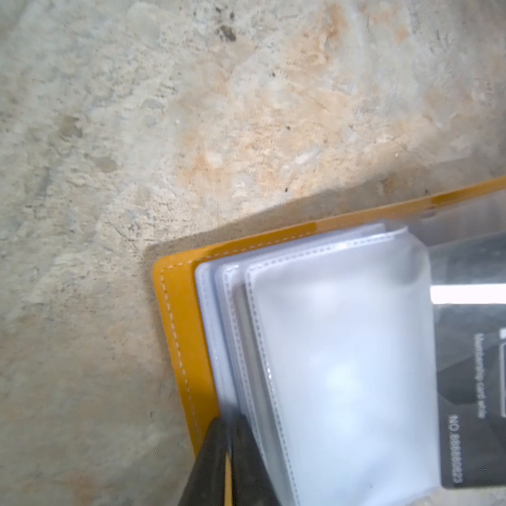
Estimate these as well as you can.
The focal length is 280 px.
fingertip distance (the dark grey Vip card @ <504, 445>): 92 mm.
